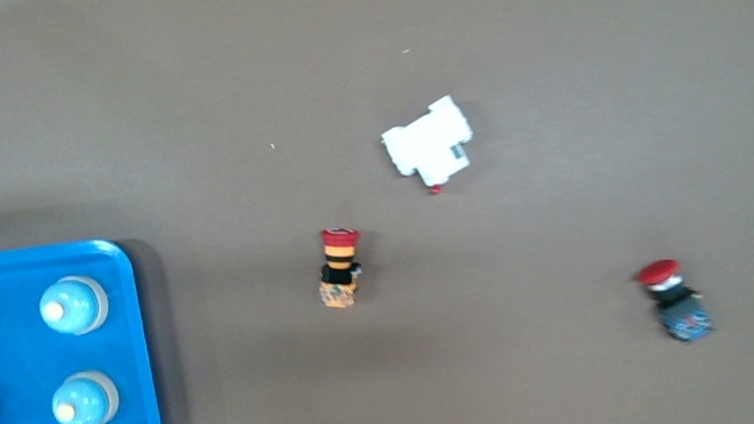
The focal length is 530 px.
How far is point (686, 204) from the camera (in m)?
0.519
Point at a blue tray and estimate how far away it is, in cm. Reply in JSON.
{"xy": [25, 358], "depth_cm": 60.6}
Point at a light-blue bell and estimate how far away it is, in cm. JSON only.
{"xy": [74, 306], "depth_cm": 55.0}
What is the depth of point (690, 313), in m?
0.507
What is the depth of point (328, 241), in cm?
52.3
